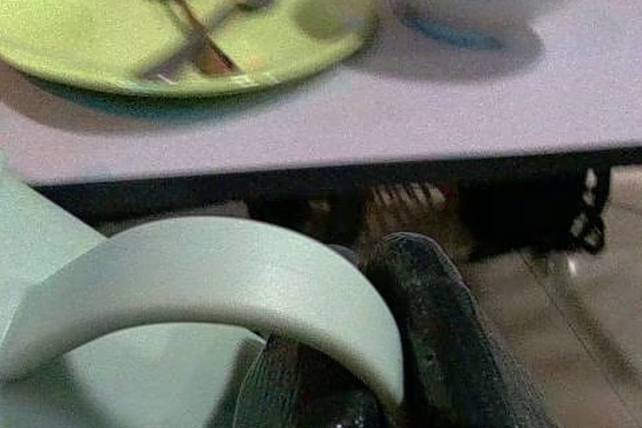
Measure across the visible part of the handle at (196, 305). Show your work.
True size ≈ 5.0 cm
Edges: (29, 292), (395, 322)
Size in pixels = √((395 − 29)² + (322 − 292)²) = 367 px
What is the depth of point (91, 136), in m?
0.232
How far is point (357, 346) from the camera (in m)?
0.061
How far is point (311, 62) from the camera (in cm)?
27.6
